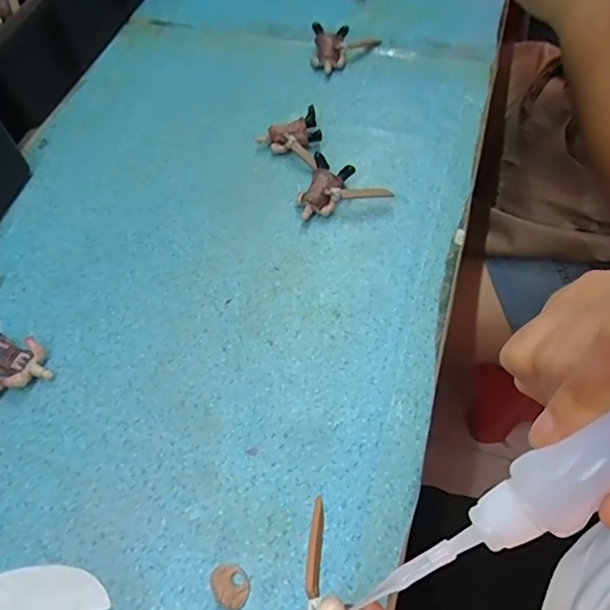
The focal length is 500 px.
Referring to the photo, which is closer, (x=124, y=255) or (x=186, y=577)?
(x=186, y=577)

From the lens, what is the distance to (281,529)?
0.304 metres

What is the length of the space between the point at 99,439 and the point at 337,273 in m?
0.212

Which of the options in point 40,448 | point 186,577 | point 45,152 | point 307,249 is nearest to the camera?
point 186,577

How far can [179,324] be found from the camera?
0.382 metres

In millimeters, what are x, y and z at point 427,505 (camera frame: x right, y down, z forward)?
(125, 203, 503)

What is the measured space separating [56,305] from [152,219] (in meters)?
0.106

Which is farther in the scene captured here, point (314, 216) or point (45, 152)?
point (45, 152)

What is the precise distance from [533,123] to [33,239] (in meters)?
0.606

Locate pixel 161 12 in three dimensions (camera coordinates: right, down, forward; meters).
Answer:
(-0.168, -0.342, 0.580)

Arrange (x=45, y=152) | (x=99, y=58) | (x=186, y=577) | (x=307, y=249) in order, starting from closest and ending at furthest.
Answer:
(x=186, y=577), (x=307, y=249), (x=45, y=152), (x=99, y=58)

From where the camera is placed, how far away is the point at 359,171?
1.470ft

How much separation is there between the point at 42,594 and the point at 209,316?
0.203 meters

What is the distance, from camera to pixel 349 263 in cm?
40.3

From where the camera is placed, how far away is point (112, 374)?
0.363 meters

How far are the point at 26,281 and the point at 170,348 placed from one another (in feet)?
0.465

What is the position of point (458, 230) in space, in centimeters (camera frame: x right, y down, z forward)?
(12.9, -6.2, 41.4)

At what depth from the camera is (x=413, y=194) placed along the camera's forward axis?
0.434 metres

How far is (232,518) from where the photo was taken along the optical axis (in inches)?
12.17

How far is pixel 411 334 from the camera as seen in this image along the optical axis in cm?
36.9

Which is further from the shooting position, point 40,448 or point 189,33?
point 189,33

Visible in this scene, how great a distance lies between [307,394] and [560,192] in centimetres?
43.8

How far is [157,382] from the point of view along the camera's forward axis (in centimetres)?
35.9
